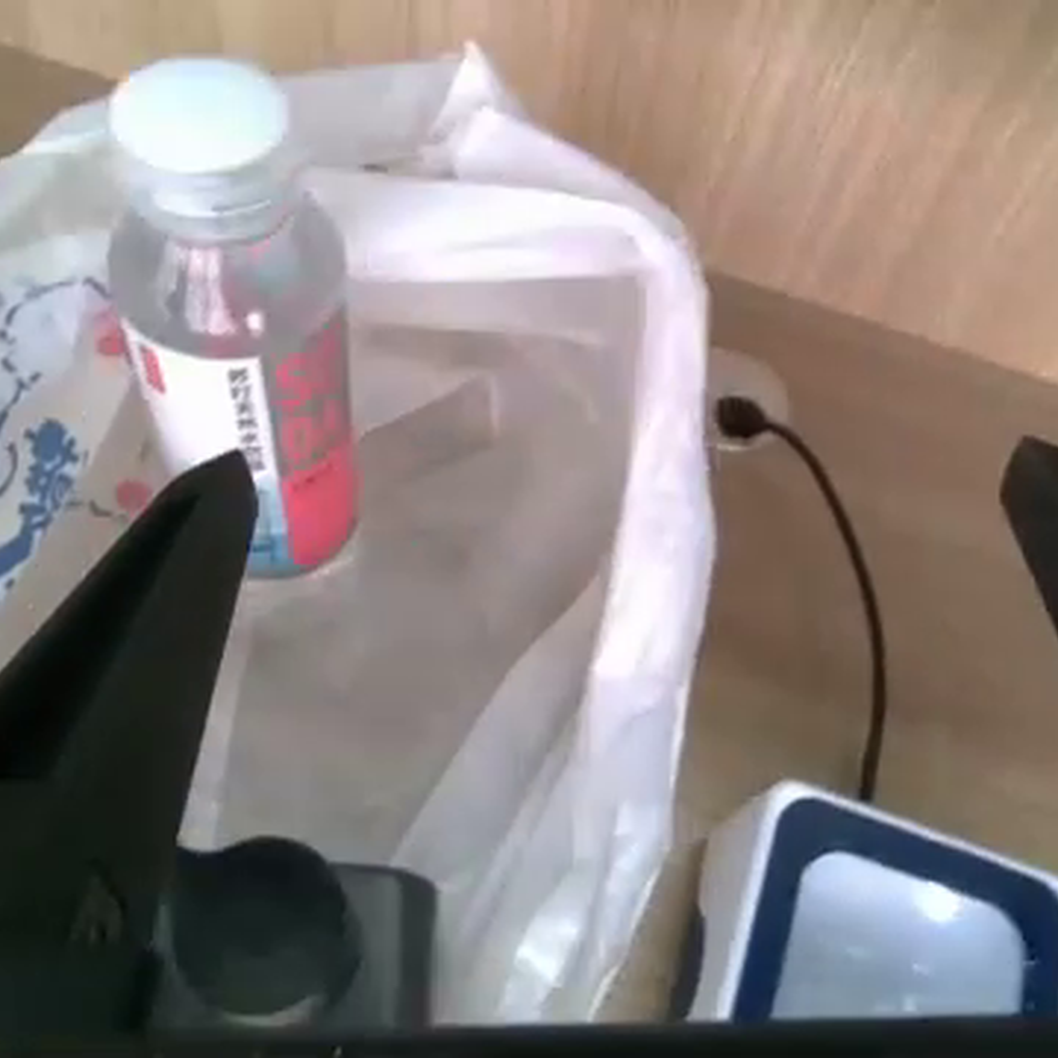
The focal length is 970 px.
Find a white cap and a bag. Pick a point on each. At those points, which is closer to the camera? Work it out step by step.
White cap: pixel (195, 107), depth ~ 19.7 cm
Bag: pixel (451, 745), depth ~ 30.7 cm
Depths: 19.7 < 30.7
Answer: white cap
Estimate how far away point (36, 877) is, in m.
0.068
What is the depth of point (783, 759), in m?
0.335
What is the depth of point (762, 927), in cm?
24.1
